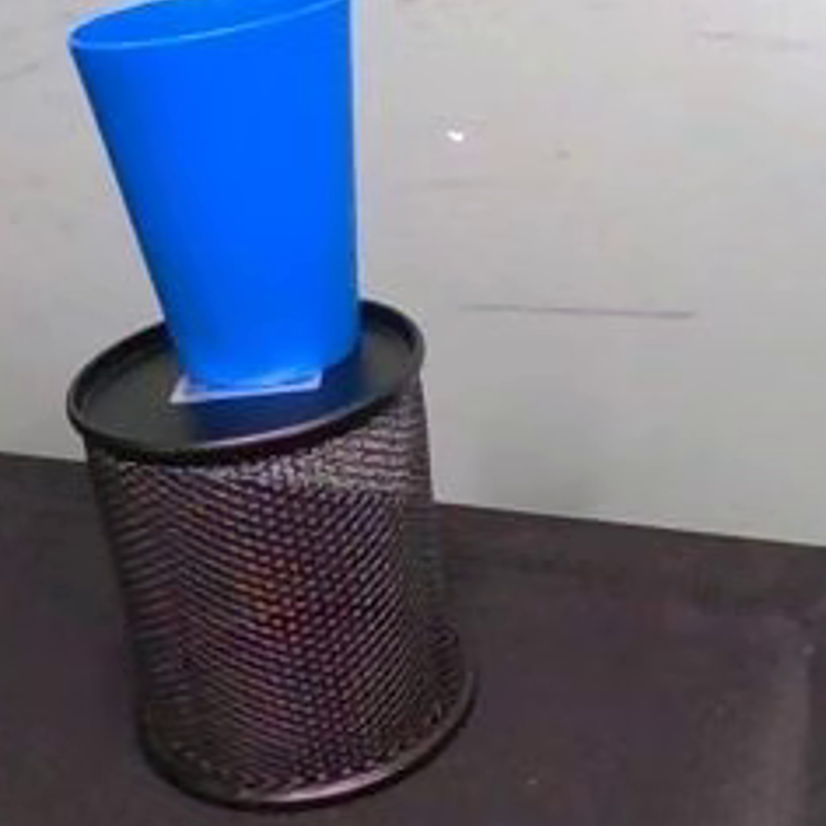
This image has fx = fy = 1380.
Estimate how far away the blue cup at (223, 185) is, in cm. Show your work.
True size ~ 5.0 cm
Edge pixels: (119, 190), (350, 180)
Size in the image = sqrt((350 - 119)**2 + (190 - 180)**2) = 231 px
Depth = focal length * true size / size in the image = 1380 * 5.0 / 231 = 29.9 cm
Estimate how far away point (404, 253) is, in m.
0.713
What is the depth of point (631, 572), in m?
0.389
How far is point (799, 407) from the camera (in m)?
0.644
